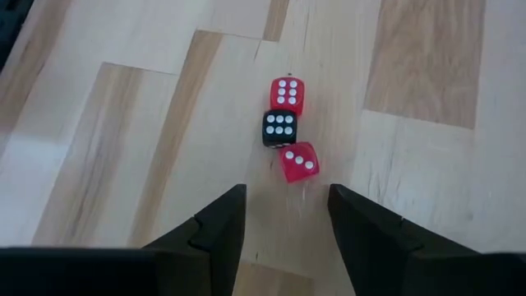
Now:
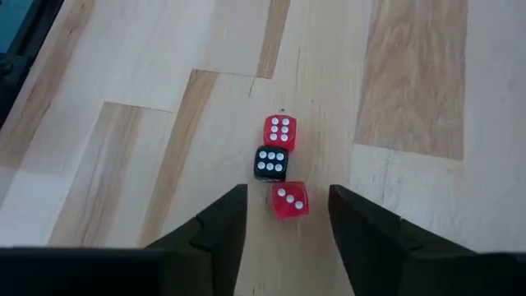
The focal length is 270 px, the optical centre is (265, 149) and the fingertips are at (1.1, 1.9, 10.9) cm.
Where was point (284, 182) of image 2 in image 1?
[293, 144]
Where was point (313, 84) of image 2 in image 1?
[322, 47]
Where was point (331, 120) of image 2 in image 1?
[340, 84]
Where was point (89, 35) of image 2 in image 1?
out of view
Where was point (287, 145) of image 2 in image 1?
[295, 108]
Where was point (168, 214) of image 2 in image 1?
[170, 180]
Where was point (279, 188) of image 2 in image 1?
[286, 151]
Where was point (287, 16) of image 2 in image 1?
out of view
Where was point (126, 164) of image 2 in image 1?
[126, 127]
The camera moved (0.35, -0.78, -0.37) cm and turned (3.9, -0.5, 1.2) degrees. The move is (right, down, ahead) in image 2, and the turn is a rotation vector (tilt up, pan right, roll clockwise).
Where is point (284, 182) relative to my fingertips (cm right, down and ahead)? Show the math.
Match in image 1: (293, 144)
Lens distortion: small
With the camera's turn undone = (293, 144) rotated by (-3.9, 0.5, -1.2) degrees = (295, 162)
Parallax in y = 162 − 182 = -20 px
Pixels from centre = 162 − 149 = 13 px
Depth = (focal length × move down − pixels from centre × move ahead) / parallax = (270 × (-0.78) − 13 × (-0.37)) / (-20) = (-210.6 − (-4.81)) / (-20) = -205.79 / (-20) = 10.3 cm
Right of the camera = (x − centre x) × depth / focal length = (284 − 265) × 10.3 / 270 = 0.7 cm
Down from the camera = (y − centre y) × depth / focal length = (182 − 149) × 10.3 / 270 = 1.3 cm
Offset = (right, down, depth) − fingertips = (0.7, 1.3, 10.3) − (1.1, 1.9, 10.9) = (-0.4, -0.6, -0.6) cm
Between the fingers? yes
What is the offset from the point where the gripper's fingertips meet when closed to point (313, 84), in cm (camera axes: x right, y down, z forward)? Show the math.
Match in image 1: (322, 47)
Lens distortion: small
With the camera's turn undone = (322, 47) rotated by (-3.9, 0.5, -1.2) degrees = (321, 66)
Parallax in y = 66 − 84 = -18 px
Pixels from centre = 66 − 149 = -83 px
Depth = (focal length × move down − pixels from centre × move ahead) / parallax = (270 × (-0.78) − (-83) × (-0.37)) / (-18) = (-210.6 − 30.71) / (-18) = -241.31 / (-18) = 13.4 cm
Right of the camera = (x − centre x) × depth / focal length = (313 − 265) × 13.4 / 270 = 2.4 cm
Down from the camera = (y − centre y) × depth / focal length = (84 − 149) × 13.4 / 270 = -3.2 cm
Offset = (right, down, depth) − fingertips = (2.4, -3.2, 13.4) − (1.1, 1.9, 10.9) = (1.3, -5.1, 2.5) cm
Between the fingers? no
